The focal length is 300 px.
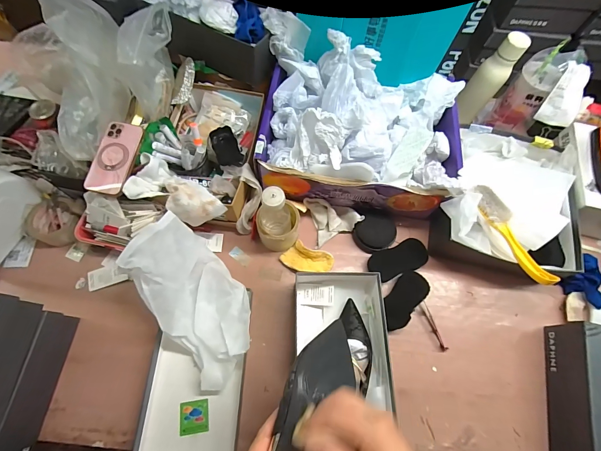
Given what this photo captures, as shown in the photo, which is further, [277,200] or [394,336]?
[394,336]

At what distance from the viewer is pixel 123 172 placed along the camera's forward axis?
0.565 meters

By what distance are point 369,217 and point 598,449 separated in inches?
19.90

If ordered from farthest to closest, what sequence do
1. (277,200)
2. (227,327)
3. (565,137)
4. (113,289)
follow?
(565,137) → (113,289) → (227,327) → (277,200)

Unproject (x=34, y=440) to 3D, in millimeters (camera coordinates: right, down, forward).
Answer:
(-446, 359, 494)

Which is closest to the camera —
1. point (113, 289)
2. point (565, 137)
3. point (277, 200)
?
point (277, 200)

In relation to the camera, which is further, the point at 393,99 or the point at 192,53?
the point at 192,53

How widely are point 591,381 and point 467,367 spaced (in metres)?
0.177

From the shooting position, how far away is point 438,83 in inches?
23.61

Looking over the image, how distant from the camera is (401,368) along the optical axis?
57.3 centimetres

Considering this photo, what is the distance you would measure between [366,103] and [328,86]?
82 millimetres

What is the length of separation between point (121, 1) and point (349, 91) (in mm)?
594

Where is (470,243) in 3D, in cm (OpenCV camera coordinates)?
(31.9, 3.3, 55.2)

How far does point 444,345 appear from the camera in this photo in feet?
1.893

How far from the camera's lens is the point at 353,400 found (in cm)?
29.2

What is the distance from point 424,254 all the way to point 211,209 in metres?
0.444

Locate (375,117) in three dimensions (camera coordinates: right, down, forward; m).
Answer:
(0.148, -0.216, 0.587)

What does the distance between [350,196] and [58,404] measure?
2.165ft

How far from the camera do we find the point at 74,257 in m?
0.632

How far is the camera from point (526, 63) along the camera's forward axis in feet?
2.076

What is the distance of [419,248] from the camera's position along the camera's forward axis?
2.047 ft

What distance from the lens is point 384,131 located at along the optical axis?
0.602 meters

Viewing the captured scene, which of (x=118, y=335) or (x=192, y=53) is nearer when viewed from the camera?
(x=118, y=335)
